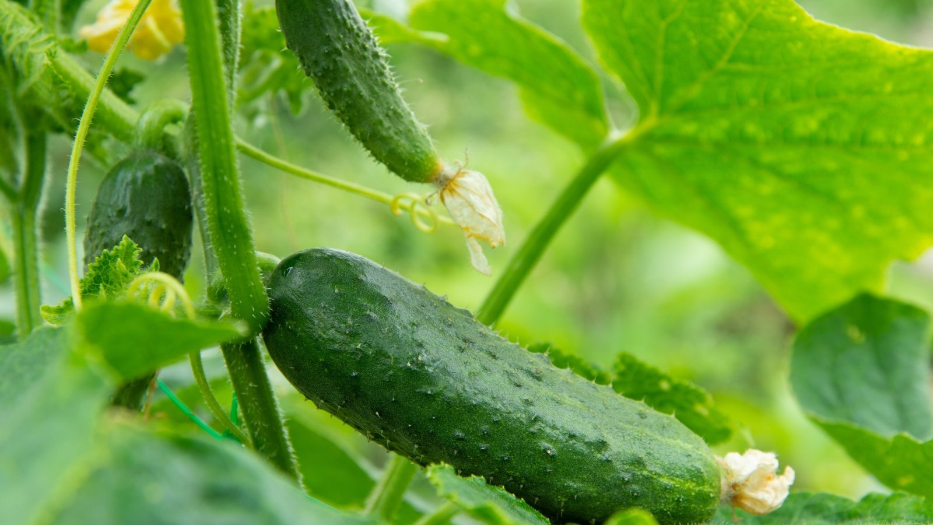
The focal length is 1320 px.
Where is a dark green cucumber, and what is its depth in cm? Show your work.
Position in the image: (476, 398)
Endpoints: (270, 297), (715, 510)
Apparent span = √((715 − 270)² + (510 − 297)²) = 493 px
Real span ≈ 11.0 cm
Distance = focal length × real span ÷ apparent span = 1320 × 11.0 ÷ 493 = 29.5 cm
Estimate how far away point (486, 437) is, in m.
0.29
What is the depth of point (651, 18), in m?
0.38
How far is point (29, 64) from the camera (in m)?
0.33
